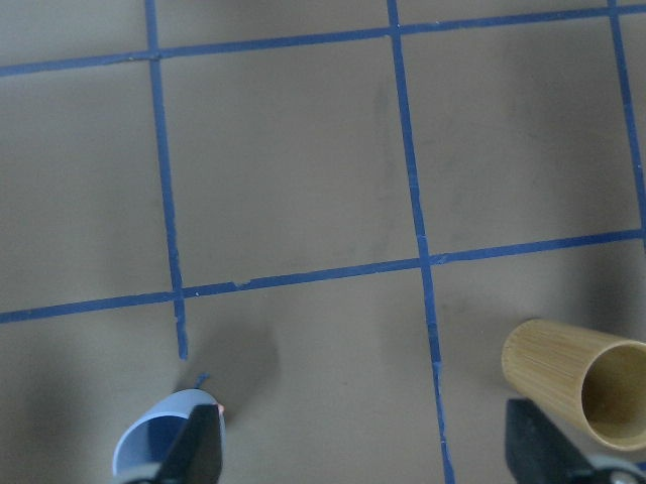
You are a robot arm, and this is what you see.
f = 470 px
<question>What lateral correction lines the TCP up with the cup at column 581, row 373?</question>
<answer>17.7 cm to the right.</answer>
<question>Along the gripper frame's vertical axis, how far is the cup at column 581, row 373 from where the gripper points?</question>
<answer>5.9 cm down.</answer>
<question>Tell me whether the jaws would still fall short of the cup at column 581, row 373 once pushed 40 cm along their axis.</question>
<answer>No.</answer>
